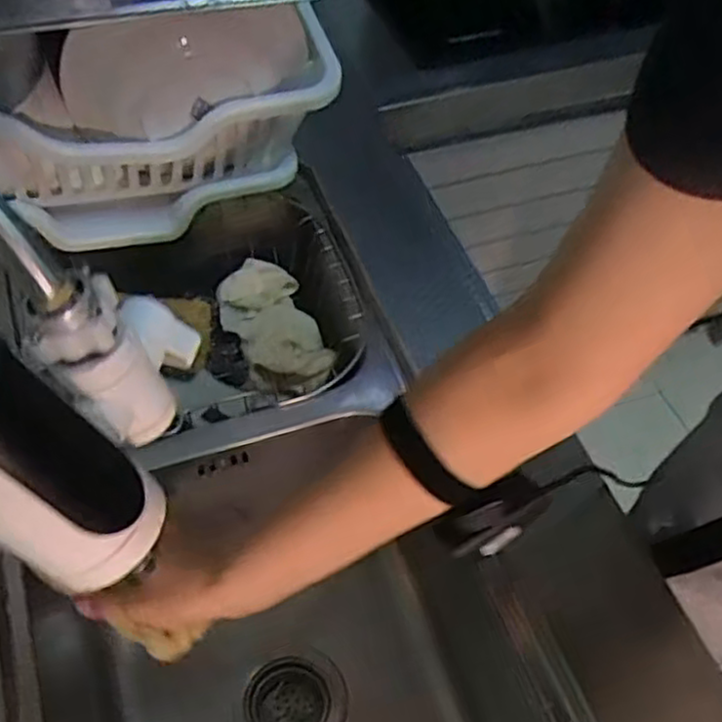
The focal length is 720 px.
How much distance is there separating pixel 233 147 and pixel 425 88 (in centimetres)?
28.7

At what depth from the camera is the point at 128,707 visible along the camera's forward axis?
0.637 metres

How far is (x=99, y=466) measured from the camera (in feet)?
1.017

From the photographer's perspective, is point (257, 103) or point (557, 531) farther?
point (257, 103)

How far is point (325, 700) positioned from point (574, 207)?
84.8 centimetres

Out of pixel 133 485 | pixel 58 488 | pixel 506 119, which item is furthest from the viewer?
pixel 506 119

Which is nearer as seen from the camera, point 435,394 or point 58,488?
point 58,488

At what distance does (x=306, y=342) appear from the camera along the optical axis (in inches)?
30.63

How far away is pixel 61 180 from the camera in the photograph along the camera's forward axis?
734mm

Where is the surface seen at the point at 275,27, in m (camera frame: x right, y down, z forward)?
(-0.078, -0.297, 0.697)

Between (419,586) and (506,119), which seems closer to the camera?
(419,586)

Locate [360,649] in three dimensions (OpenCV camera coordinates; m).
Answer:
(-0.001, 0.291, 0.691)

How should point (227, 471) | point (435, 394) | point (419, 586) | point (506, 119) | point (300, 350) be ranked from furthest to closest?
point (506, 119)
point (300, 350)
point (227, 471)
point (419, 586)
point (435, 394)

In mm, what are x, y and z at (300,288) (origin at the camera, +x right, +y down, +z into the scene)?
(-70, -78, 833)

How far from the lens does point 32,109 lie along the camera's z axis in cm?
67.6

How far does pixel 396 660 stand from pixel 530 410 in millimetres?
393

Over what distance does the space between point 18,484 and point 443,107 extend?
2.669ft

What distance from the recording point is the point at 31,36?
586 millimetres

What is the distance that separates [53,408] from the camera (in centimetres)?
29.5

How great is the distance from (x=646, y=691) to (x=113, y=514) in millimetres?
494

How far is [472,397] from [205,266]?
49.6 centimetres

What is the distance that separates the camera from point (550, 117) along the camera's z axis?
105.8 cm

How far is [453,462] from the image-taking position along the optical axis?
0.425 m
